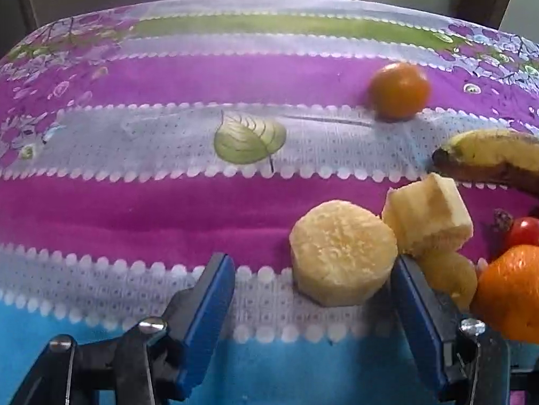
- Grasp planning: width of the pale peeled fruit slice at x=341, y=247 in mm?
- About 37 mm.
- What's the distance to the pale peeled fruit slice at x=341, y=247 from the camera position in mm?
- About 110 mm.
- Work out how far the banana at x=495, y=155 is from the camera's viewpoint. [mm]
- About 150 mm.
